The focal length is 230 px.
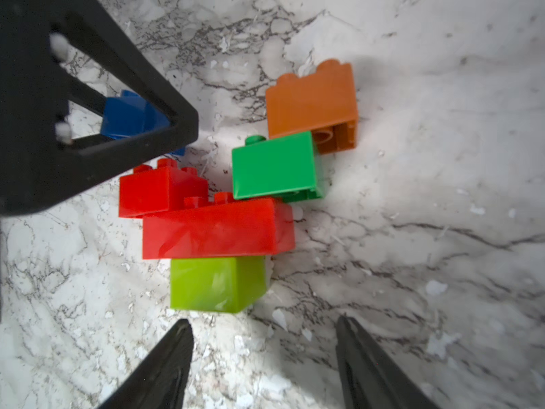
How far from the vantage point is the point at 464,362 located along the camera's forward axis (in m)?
0.088

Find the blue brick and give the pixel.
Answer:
[128,118]

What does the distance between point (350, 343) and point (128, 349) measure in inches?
5.26

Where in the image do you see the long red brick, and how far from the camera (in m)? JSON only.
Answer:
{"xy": [217, 228], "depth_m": 0.088}

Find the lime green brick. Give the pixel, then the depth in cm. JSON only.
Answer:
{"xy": [217, 283], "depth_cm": 8.8}

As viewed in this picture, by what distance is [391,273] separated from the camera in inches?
3.85

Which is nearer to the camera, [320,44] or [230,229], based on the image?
[230,229]

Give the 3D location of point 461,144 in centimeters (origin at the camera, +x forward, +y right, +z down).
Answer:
(9.4, 7.4, -2.2)

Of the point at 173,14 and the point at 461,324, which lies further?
the point at 173,14

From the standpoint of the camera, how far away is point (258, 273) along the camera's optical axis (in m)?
0.103

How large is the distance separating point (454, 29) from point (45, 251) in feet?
0.937

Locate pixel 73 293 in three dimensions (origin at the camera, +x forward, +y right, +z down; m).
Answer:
(0.157, -0.144, 0.060)

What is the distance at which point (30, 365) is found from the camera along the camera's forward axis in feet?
0.544

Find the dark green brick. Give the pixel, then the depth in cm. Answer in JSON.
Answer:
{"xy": [274, 169], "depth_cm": 8.4}

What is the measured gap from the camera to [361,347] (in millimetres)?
80

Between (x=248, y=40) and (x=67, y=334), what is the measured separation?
22.1 cm

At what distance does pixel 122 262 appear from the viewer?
0.476ft

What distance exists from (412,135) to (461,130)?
1.7cm

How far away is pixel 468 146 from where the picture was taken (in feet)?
0.307

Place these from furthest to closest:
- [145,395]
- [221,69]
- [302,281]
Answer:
[221,69] → [302,281] → [145,395]

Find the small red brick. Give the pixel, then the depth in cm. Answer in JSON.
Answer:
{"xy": [157, 191], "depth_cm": 9.6}

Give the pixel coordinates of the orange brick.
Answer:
(310, 102)

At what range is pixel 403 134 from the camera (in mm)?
101
